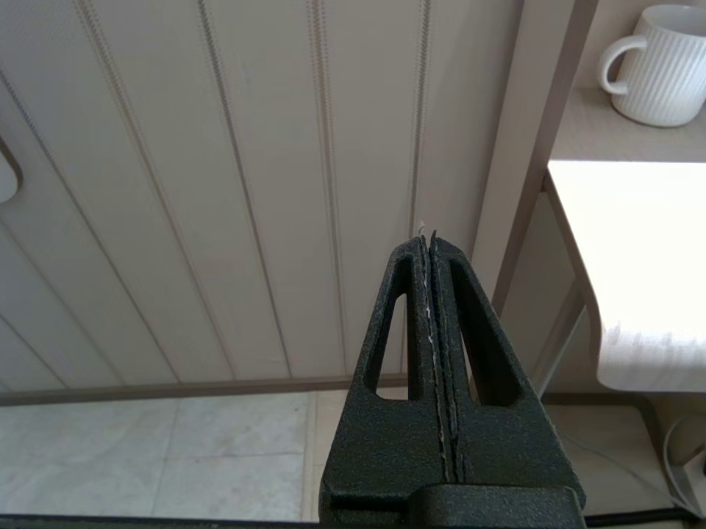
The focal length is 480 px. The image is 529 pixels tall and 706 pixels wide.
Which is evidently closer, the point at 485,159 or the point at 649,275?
the point at 649,275

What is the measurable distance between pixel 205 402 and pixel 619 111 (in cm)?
103.6

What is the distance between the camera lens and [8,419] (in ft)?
3.823

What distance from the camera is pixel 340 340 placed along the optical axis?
40.63 inches

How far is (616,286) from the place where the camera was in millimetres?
353

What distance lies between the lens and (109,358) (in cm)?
109.3

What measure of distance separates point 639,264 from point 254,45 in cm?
46.8

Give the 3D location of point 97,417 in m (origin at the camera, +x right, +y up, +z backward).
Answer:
(-0.600, -0.362, -1.150)

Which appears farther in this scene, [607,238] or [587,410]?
[587,410]

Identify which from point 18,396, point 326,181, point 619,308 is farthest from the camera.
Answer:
point 18,396

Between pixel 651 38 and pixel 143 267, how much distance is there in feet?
2.661

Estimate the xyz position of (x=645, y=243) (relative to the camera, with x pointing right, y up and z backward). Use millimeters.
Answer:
(243, 17, -380)

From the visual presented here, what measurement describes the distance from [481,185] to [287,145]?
28.9cm

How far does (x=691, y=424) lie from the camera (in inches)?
36.68

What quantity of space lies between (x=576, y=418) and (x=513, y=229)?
729mm

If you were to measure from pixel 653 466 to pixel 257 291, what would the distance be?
918mm

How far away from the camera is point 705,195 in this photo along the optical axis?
415mm

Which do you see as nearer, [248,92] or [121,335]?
[248,92]

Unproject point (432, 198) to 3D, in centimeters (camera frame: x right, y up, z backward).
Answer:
(12.3, 10.0, -73.0)

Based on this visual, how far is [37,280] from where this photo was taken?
0.892 meters

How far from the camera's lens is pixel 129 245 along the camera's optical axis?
821 millimetres

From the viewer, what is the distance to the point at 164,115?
63.6cm

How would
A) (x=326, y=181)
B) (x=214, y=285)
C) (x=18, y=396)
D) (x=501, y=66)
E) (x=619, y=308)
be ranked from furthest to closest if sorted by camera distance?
(x=18, y=396) → (x=214, y=285) → (x=326, y=181) → (x=501, y=66) → (x=619, y=308)
